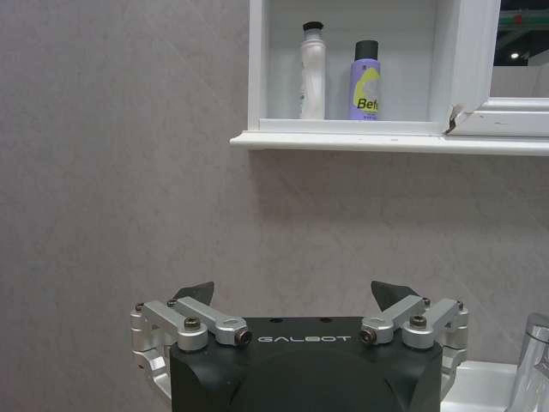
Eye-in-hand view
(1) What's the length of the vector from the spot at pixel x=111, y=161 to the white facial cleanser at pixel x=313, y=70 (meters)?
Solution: 0.403
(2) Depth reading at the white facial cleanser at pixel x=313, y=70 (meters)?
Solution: 0.508
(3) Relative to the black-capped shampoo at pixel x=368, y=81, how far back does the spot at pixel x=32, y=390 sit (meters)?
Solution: 0.237
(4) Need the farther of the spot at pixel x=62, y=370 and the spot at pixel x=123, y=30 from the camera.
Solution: spot at pixel x=62, y=370
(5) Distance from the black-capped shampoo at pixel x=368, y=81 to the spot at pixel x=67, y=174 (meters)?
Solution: 0.572
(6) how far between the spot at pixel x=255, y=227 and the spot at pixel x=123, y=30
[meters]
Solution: 0.422
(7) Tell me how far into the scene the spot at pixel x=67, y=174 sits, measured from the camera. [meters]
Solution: 0.648
